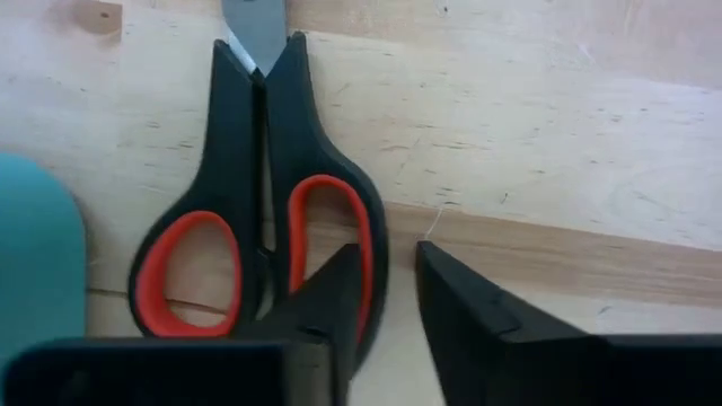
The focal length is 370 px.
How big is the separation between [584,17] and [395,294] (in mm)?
93

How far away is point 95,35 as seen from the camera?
0.337 ft

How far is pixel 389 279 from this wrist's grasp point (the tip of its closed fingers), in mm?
6

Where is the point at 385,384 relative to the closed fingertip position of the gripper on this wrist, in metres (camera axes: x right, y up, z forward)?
(-0.002, -0.041, 0.009)

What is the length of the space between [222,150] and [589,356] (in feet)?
0.289

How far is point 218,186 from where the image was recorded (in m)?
0.097

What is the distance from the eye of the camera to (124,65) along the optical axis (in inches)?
4.08

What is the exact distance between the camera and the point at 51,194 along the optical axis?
0.348 feet

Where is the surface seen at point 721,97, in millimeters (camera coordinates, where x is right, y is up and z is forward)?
(98, 27, 98)

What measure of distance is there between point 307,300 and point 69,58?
3.96 inches

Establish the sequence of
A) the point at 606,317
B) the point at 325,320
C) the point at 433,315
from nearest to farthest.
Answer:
the point at 325,320, the point at 433,315, the point at 606,317

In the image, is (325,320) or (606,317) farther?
(606,317)

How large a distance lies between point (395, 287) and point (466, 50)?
2.78 inches

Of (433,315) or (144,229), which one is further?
(144,229)

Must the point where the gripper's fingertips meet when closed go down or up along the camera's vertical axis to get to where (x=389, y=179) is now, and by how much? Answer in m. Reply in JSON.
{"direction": "up", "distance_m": 0.024}

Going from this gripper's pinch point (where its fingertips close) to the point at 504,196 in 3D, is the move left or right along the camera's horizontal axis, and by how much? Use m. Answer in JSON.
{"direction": "right", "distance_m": 0.031}

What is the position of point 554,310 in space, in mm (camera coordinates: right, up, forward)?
(59, -34, 111)

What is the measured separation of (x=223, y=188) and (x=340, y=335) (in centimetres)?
5.3

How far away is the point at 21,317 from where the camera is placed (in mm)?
112

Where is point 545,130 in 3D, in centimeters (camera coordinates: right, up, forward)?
(5.2, 1.9, 10.2)

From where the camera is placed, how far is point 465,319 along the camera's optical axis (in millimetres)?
70

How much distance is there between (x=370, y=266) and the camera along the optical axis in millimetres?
100

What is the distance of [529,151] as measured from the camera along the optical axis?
0.103 m

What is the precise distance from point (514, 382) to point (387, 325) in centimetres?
6.3

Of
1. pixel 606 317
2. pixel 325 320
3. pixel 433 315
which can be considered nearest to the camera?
pixel 325 320

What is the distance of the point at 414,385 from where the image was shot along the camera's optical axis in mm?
117
